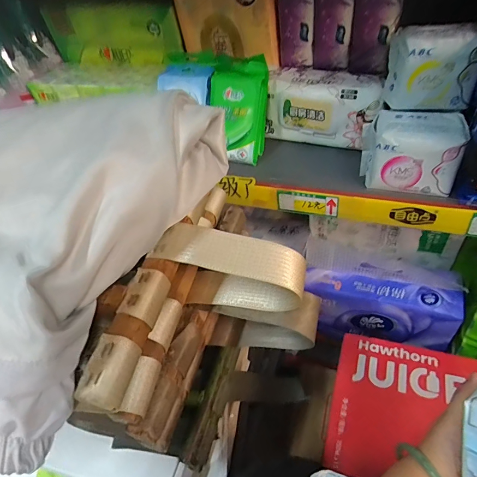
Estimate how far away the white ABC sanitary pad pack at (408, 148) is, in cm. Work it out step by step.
Edges: (361, 153), (463, 153)
Real size ≈ 13.6 cm
Apparent size = 463 - 361 = 102 px
Focal length ≈ 350 px
Distance from the camera = focal length · real size / apparent size = 350 · 13.6 / 102 = 46.7 cm
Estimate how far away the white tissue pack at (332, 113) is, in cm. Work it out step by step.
Edges: (267, 106), (381, 106)
Real size ≈ 18.4 cm
Apparent size = 381 - 267 = 114 px
Distance from the camera = focal length · real size / apparent size = 350 · 18.4 / 114 = 56.5 cm
